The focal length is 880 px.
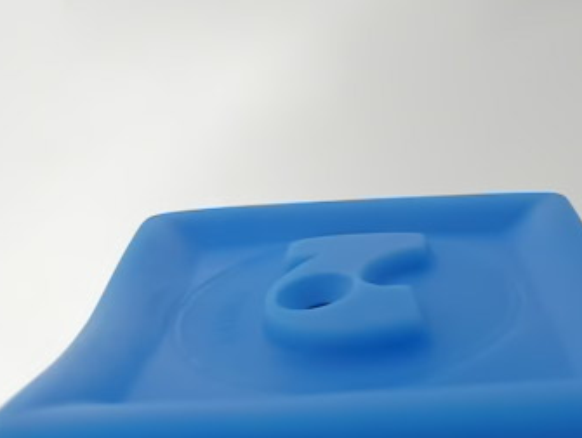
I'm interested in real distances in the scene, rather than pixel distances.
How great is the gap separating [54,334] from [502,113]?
15.0 cm

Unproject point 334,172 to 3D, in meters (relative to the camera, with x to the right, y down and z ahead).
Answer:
(0.013, -0.013, 0.254)

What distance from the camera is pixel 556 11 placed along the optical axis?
0.765 ft

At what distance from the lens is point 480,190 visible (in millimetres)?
251

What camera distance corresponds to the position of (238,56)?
0.246m

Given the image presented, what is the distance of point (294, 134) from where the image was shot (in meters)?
0.251

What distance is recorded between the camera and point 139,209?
263mm

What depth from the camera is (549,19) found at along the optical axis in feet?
0.769

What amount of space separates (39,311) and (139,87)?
7.7cm

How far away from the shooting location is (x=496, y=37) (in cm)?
23.7

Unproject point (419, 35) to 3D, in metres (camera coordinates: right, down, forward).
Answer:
(0.035, -0.050, 0.239)

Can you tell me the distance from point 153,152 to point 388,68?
0.071 meters

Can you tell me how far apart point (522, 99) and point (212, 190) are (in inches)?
3.64

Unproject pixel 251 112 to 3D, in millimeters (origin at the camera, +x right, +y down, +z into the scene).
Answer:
(-11, -30, 251)

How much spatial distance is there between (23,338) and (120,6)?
0.349 feet

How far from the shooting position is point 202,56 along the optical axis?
248 millimetres

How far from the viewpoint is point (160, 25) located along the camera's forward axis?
0.807 ft

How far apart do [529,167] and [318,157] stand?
0.199 feet
